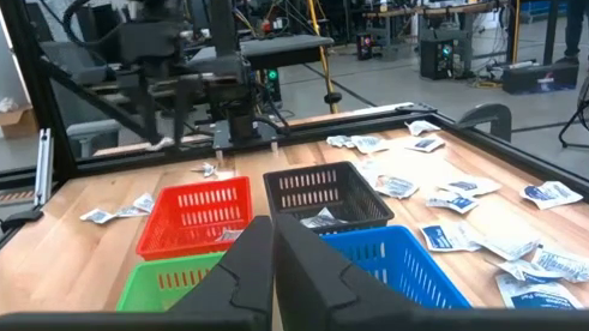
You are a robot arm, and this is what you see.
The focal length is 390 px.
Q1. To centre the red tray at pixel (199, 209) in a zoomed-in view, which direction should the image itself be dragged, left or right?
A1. right

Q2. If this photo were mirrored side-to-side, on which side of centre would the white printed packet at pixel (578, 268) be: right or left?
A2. left

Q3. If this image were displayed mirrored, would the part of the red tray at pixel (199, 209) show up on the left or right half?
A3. right

